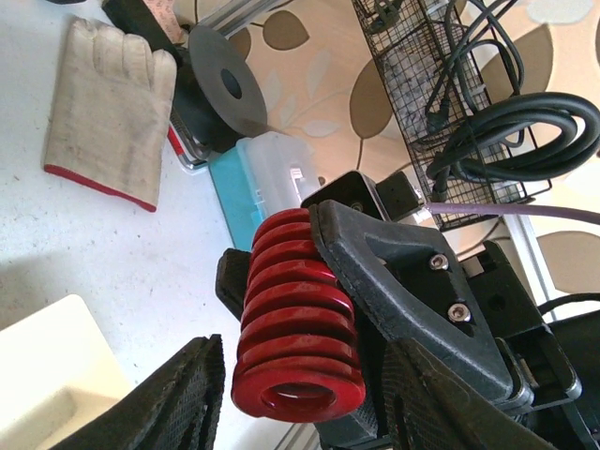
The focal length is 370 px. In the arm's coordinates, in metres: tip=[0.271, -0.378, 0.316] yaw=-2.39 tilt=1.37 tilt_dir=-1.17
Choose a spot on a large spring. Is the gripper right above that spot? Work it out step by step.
Large spring: at (295, 309)
Spot straight below the gripper: (308, 358)
Error right in the picture ≈ -0.015 m
Error up in the picture ≈ 0.006 m
Picture right, in the arm's axes = (cos(yaw), sin(yaw)) = (cos(-2.39), sin(-2.39)) = (-0.731, -0.683)
Picture up, in the arm's axes = (-sin(yaw), cos(yaw)) = (0.683, -0.731)
Move = error right × picture right + error up × picture up = -0.015 × (-0.731, -0.683) + 0.006 × (0.683, -0.731) = (0.015, 0.006) m
New position = tip + move = (0.271, -0.378) + (0.015, 0.006) = (0.286, -0.372) m
Length of the move = √(0.015² + 0.006²) = 0.016 m
Lined up (within 0.02 m)? 0.016 < 0.02, so yes
